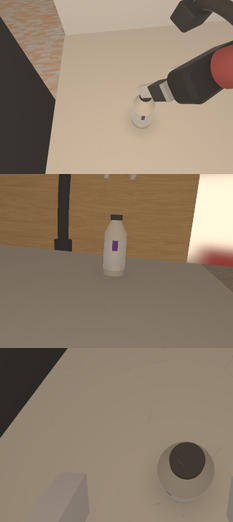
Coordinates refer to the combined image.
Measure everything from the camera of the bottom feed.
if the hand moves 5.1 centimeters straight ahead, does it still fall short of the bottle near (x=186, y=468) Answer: Yes.
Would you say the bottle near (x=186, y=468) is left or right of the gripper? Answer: right
